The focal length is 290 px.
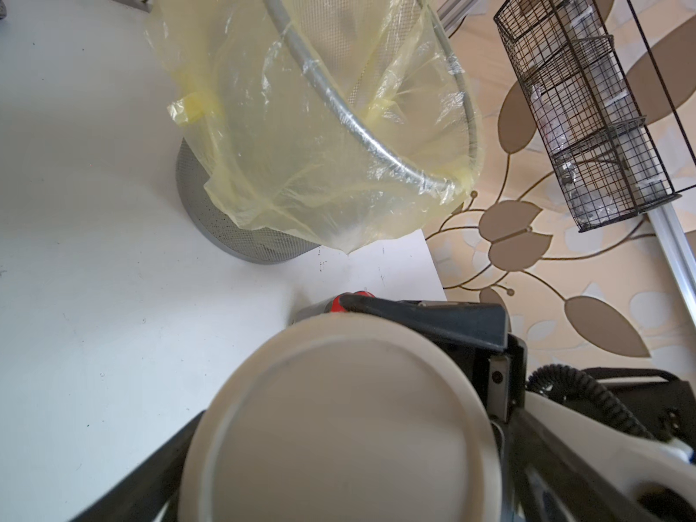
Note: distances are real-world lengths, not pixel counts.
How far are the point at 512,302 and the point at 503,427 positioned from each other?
1.991 ft

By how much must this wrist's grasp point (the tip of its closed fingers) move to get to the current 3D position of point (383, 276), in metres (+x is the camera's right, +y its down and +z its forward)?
(0.067, -0.021, 0.480)

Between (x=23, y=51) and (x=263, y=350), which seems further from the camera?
(x=23, y=51)

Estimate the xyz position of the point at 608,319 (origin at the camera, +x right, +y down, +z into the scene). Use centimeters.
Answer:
(50.7, 10.6, 53.6)

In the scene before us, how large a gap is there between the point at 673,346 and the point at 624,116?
1.253 ft

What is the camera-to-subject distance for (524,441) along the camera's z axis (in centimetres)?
8.3

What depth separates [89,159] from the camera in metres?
0.33

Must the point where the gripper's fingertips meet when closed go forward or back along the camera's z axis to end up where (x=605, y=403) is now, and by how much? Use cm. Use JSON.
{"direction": "forward", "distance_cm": 2.6}

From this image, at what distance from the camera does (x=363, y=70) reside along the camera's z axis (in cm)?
35.9

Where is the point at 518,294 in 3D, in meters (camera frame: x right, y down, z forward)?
(0.391, 0.071, 0.646)

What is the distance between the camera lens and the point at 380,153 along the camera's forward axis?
0.19 meters

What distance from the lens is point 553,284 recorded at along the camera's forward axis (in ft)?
1.95

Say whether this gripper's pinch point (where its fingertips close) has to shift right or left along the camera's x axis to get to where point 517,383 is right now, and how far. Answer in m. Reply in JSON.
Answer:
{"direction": "right", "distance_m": 0.084}

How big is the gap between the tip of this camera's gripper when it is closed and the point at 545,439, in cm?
5.2

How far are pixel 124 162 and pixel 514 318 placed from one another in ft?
2.46

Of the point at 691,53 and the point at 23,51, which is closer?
the point at 23,51

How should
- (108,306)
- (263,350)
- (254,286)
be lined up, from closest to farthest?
(263,350), (108,306), (254,286)

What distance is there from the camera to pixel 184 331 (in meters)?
0.33

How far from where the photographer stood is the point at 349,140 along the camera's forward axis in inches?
7.09

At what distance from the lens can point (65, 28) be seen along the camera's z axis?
0.35 metres

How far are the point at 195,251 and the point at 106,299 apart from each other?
95 mm

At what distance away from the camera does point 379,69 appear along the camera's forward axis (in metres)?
0.35

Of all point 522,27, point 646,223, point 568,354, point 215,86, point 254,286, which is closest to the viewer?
point 215,86

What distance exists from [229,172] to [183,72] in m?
0.06

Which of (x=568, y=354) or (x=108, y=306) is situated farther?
(x=568, y=354)

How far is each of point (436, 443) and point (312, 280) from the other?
39.3 centimetres

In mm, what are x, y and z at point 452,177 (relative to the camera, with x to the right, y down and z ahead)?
(88, -65, 240)
